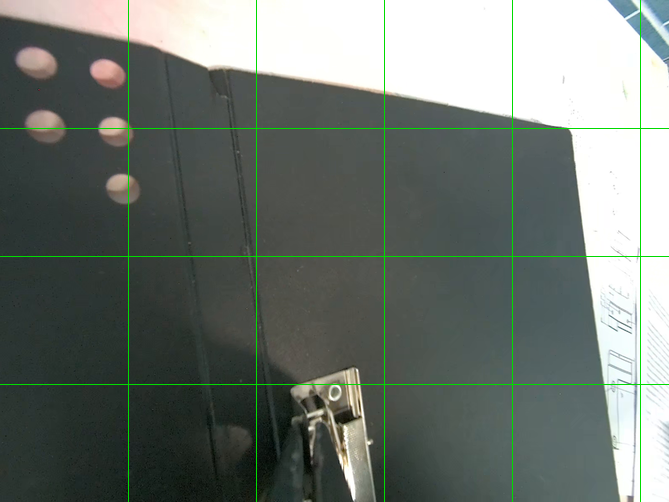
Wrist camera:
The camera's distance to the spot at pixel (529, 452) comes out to 169 millimeters.
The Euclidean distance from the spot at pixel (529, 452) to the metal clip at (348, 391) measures 137 millimeters.
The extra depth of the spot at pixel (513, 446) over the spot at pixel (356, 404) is 53 millimeters.
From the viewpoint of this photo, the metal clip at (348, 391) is 108 millimeters away.
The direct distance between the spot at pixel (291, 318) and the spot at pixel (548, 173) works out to 230 millimeters.
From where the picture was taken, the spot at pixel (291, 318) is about 100 millimeters away.
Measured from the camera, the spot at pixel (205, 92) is 94 millimeters away.
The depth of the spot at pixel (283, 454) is 73 millimeters.
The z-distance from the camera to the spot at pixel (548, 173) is 231 millimeters.
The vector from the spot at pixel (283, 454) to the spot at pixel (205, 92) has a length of 109 millimeters.
